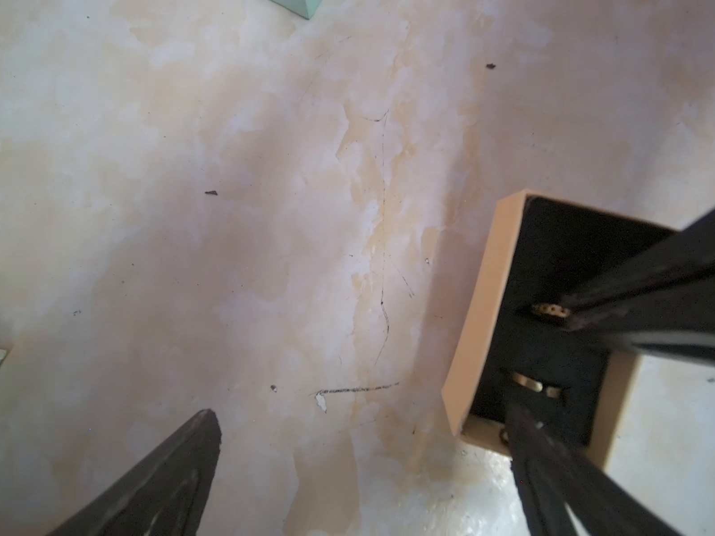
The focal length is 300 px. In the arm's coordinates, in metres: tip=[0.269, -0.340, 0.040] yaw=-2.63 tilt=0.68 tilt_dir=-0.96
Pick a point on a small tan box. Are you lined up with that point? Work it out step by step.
Small tan box: pixel (478, 430)
Going straight down, the gripper lands at: (365, 401)
Offset right in the picture ≈ 0.039 m
Offset up in the picture ≈ -0.004 m
Picture right, in the arm's axes = (cos(yaw), sin(yaw)) = (cos(-2.63), sin(-2.63)) = (-0.872, -0.490)
Picture up, in the arm's axes = (-sin(yaw), cos(yaw)) = (0.490, -0.872)
Move = offset right * picture right + offset up * picture up = 0.039 * (-0.872, -0.490) + (-0.004) * (0.490, -0.872) = (-0.036, -0.016) m
New position = tip + move = (0.269, -0.340) + (-0.036, -0.016) = (0.233, -0.356) m
Length of the move = sqrt((-0.036)^2 + (-0.016)^2) = 0.039 m
Lined up (within 0.02 m)? 0.039 >= 0.02, so no
